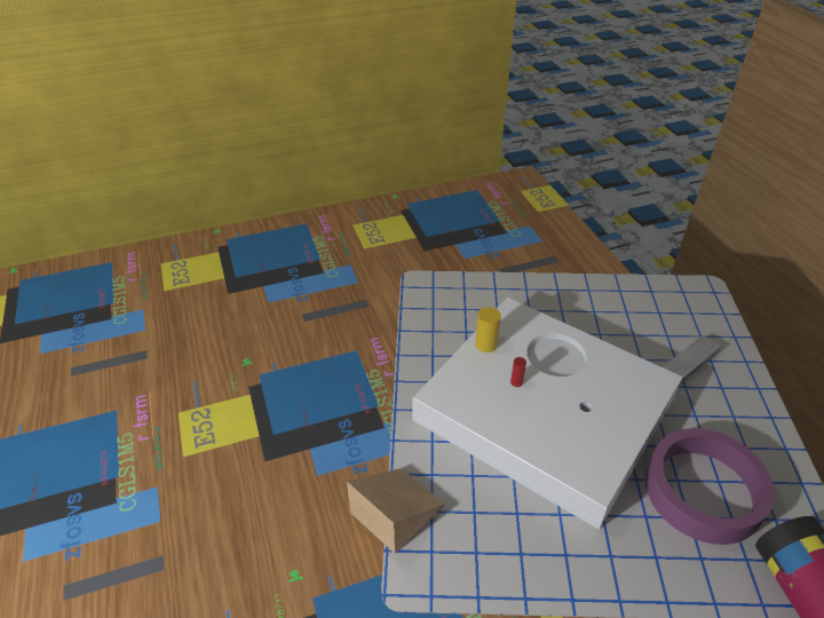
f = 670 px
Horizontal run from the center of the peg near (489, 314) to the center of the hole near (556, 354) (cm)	6.6
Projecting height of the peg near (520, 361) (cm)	2.7
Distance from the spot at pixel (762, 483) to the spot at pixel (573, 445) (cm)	14.9
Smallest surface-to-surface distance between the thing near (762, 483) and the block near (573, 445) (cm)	0.8
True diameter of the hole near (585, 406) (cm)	1.1
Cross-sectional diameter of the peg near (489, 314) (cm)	2.1
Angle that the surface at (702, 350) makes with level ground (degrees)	1
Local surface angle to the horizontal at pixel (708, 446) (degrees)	90
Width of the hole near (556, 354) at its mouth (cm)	5.5
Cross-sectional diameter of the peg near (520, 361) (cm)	1.1
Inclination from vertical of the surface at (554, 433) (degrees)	90
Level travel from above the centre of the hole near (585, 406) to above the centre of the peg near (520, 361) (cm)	6.3
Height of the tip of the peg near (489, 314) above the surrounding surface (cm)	3.9
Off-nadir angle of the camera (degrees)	47
